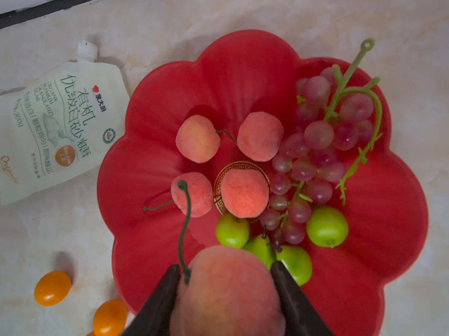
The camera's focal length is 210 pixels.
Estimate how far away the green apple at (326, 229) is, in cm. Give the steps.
Real span ≈ 3.0 cm
Edges: (319, 245), (336, 209)
Span in pixels = √((336 - 319)² + (245 - 209)²) = 40 px
Depth = focal length · real span / span in pixels = 210 · 3.0 / 40 = 15.8 cm
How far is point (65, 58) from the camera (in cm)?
27.1
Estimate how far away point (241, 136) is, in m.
0.175
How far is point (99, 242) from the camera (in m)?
0.244
